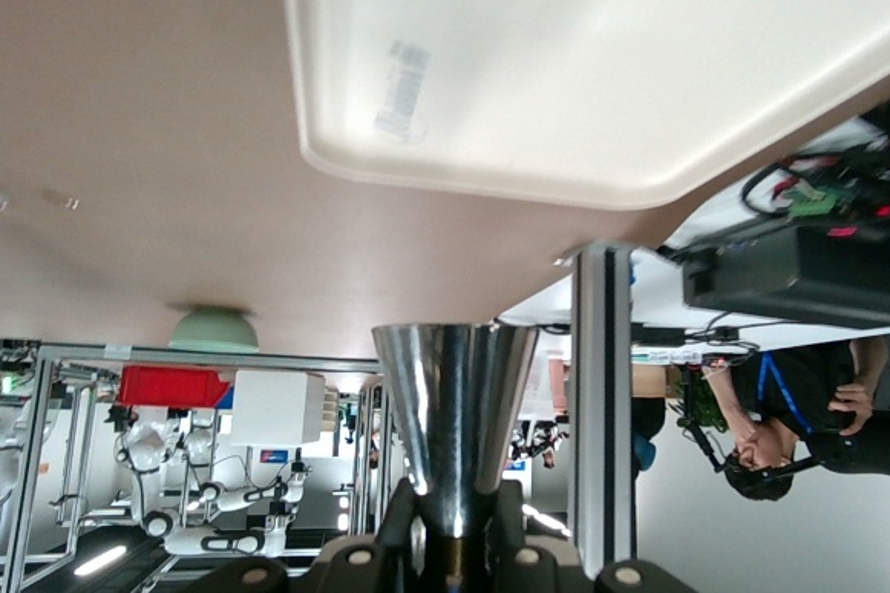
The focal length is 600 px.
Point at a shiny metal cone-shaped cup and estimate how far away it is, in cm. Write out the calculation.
Pixel: (454, 377)
Opposite edges: (454, 325), (454, 537)
Apparent size = 537 - 325 = 212 px
Actual size: about 4.8 cm
Distance = focal length * actual size / apparent size = 600 * 4.8 / 212 = 13.6 cm
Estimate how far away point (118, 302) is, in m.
0.88
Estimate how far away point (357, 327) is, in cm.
104.5
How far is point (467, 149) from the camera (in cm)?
33.1
